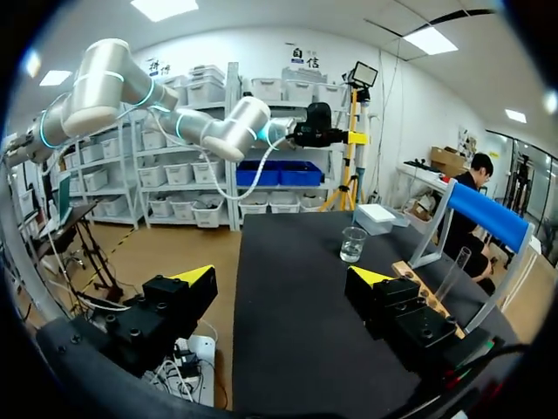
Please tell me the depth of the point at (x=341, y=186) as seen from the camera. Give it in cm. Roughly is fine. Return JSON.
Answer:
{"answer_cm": 184}
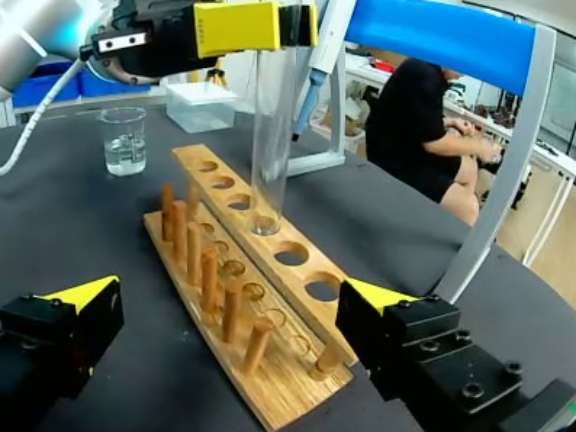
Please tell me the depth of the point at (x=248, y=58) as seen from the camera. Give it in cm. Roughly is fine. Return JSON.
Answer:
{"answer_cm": 239}
